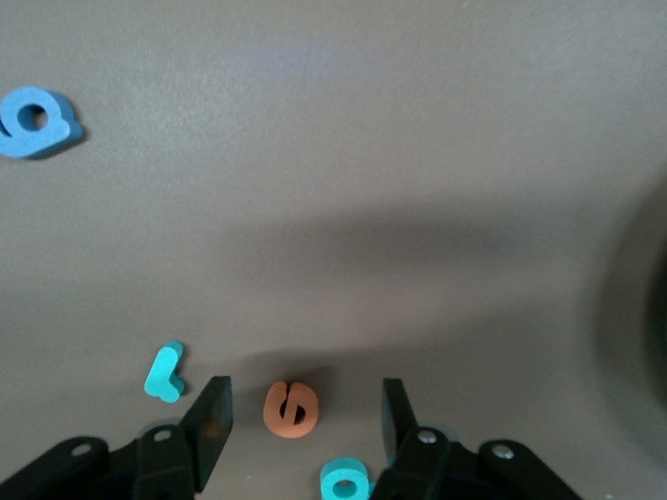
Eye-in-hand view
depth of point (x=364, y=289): 186 millimeters
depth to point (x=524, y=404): 198 millimeters
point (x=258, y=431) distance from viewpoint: 198 millimeters
